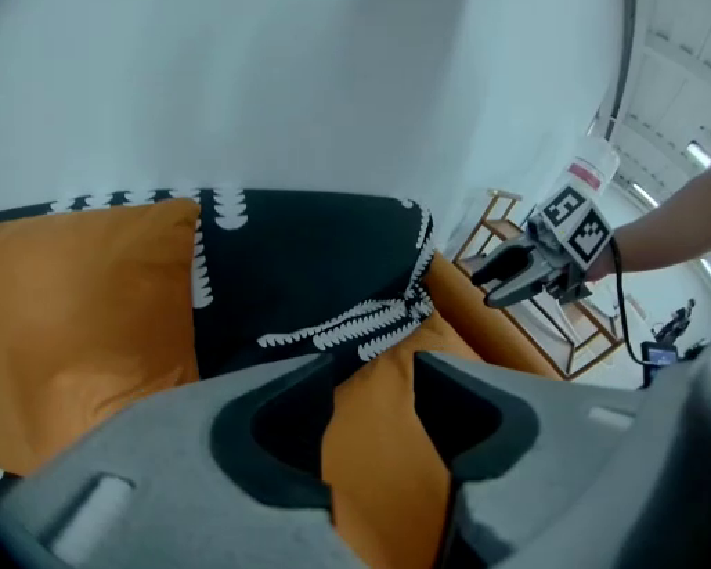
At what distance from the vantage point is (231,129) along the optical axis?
229mm

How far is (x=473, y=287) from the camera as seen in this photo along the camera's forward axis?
542 mm

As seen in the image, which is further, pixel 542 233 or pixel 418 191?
pixel 418 191

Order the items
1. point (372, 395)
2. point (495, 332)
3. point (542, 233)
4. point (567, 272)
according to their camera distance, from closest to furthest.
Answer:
point (567, 272)
point (542, 233)
point (372, 395)
point (495, 332)

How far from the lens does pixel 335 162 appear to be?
35.0cm

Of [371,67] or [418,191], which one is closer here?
[371,67]

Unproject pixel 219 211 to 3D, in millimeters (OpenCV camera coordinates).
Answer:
(-201, -101, 267)

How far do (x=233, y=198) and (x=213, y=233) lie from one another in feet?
0.20

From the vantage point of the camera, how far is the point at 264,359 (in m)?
0.39

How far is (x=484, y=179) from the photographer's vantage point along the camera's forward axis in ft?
2.03

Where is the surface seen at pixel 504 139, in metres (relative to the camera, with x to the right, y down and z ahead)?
(0.512, -0.497, 0.509)

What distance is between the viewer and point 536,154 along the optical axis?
2.227 feet

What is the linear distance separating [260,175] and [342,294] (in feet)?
1.00

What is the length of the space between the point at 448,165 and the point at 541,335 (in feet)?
2.63

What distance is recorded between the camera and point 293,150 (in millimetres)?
298

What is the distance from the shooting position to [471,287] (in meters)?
0.54

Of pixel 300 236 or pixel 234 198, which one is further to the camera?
pixel 300 236

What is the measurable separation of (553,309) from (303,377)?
4.207 feet

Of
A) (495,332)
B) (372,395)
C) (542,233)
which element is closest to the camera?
(542,233)

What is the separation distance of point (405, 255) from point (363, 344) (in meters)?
0.26

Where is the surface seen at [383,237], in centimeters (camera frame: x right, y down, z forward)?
(6.7, -11.2, 48.2)

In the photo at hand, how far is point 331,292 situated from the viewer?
1.551 feet

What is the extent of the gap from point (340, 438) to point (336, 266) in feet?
1.10
